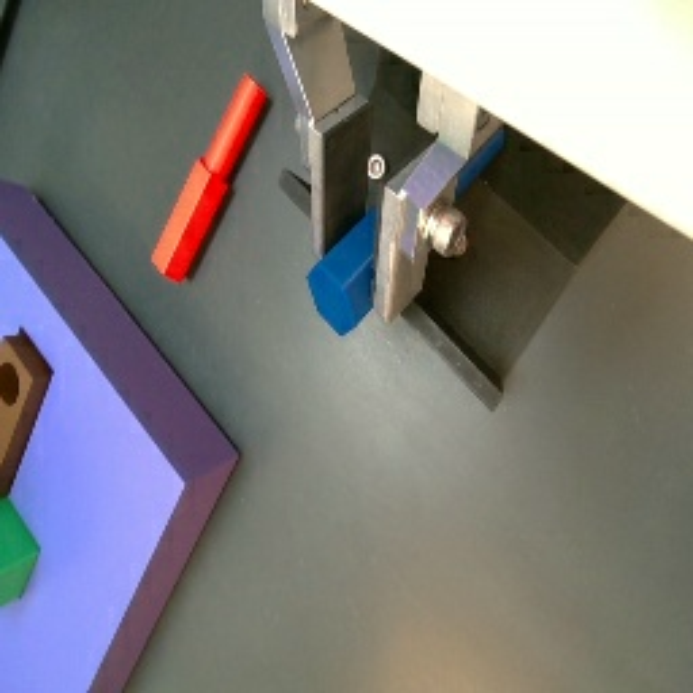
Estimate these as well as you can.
(1) Please identify which of point x=480, y=87 and point x=182, y=412 is nearest the camera.
Solution: point x=480, y=87
(2) Please identify which of point x=542, y=285 and point x=274, y=553 is nearest the camera.
Solution: point x=542, y=285
(3) What distance is point x=393, y=136 from the camera at? Round it.
Solution: 0.22 m
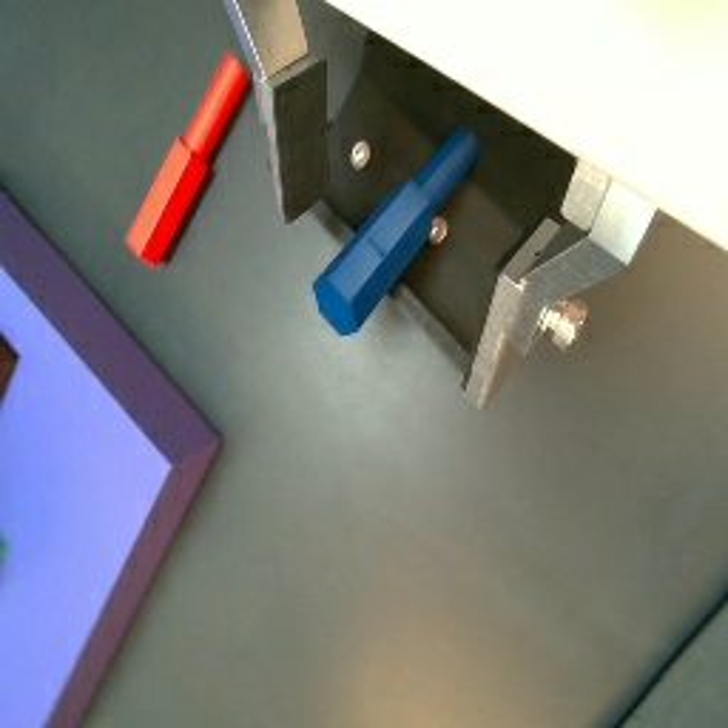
(4) Please identify which of point x=160, y=658 and point x=436, y=413 is nearest the camera.
Solution: point x=436, y=413
(5) Please identify which of point x=652, y=61 and point x=63, y=629 is nearest the camera.
Solution: point x=652, y=61
(6) What distance is point x=541, y=587 from the camera at? Round it.
Solution: 0.24 m
